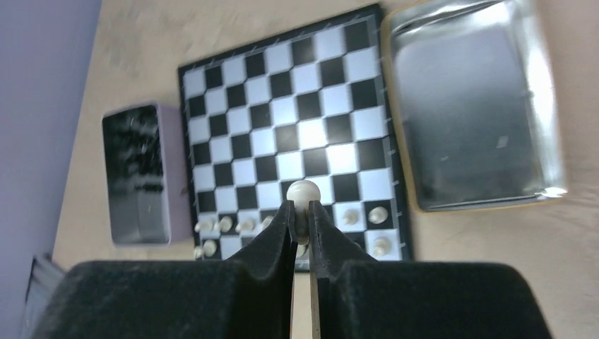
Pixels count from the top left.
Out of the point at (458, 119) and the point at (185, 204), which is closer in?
point at (458, 119)

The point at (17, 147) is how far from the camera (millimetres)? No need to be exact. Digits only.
489

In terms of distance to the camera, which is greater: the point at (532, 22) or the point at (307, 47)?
point at (307, 47)

